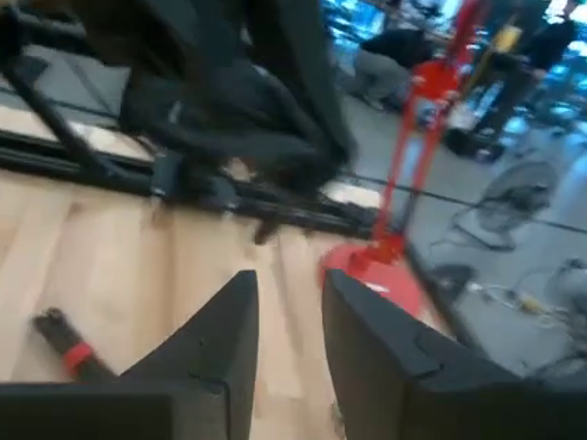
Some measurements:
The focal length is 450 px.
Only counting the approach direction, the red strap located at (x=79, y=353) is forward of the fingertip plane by 22.3 cm.
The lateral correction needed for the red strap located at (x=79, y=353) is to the left.
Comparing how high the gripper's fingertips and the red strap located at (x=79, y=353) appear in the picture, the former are higher.
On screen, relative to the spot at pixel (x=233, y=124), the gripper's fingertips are lower.
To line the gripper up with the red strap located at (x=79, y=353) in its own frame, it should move 15.8 cm to the left and 19.5 cm down.
